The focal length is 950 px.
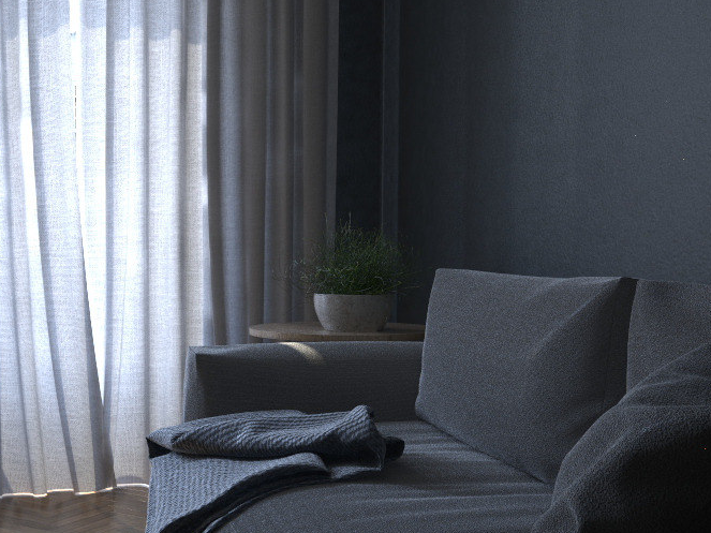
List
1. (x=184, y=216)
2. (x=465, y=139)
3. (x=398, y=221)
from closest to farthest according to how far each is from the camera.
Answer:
1. (x=465, y=139)
2. (x=184, y=216)
3. (x=398, y=221)

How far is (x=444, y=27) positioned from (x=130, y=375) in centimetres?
163

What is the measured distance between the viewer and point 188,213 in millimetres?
3398

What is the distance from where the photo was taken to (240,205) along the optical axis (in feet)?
11.5

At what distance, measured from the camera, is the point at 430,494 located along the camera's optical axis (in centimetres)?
162

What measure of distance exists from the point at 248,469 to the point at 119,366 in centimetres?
165

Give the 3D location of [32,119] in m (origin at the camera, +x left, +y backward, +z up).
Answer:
(1.10, -3.23, 0.50)

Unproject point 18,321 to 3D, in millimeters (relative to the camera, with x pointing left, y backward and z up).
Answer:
(1138, -3199, -185)

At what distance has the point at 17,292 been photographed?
3.20m

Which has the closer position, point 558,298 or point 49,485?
point 558,298

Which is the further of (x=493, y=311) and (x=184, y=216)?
(x=184, y=216)

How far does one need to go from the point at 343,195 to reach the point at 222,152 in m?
0.57

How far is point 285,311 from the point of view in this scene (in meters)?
3.48

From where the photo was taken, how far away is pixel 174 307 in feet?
11.3

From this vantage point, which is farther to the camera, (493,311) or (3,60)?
(3,60)

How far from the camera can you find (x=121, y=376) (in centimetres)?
338

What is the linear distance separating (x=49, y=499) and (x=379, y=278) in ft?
4.53

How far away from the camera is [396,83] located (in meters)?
3.67

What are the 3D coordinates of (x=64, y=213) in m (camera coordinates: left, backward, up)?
(1.00, -3.27, 0.18)

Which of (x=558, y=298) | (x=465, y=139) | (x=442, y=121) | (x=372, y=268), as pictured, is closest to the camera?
(x=558, y=298)

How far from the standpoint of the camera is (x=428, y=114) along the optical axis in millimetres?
3324

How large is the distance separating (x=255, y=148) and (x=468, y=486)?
2.03 meters

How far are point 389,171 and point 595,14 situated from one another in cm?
156
